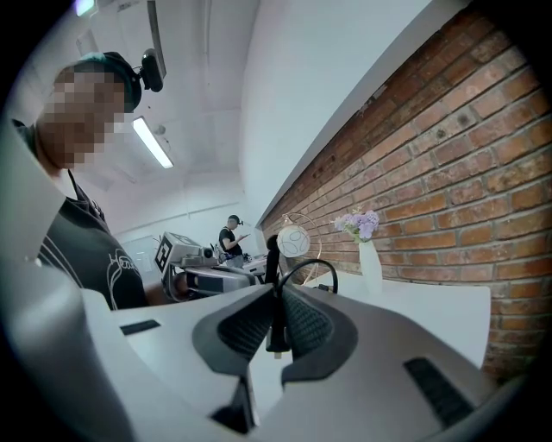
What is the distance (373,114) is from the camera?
33.9 cm

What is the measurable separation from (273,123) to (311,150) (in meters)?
0.439

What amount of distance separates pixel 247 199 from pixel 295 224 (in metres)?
2.673

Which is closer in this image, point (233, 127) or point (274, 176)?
point (274, 176)

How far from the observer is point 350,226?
413 millimetres

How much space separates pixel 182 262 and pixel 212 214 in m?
3.033

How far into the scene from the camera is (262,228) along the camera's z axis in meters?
2.713

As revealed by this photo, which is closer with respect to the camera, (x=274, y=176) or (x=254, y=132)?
(x=274, y=176)

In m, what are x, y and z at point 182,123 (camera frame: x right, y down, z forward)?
(-1.527, -1.544, 1.515)

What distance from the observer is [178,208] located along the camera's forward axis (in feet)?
8.702

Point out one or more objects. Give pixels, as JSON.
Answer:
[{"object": "black plug", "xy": [274, 333]}]

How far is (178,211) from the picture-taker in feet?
8.663

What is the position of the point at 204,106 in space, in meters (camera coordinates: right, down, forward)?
(-1.079, -1.667, 1.409)

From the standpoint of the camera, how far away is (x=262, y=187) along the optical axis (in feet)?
4.815

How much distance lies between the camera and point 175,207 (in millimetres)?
2630

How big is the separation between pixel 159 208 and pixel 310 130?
11.803ft

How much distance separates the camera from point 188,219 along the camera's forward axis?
2.688m

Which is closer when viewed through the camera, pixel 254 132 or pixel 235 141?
pixel 254 132
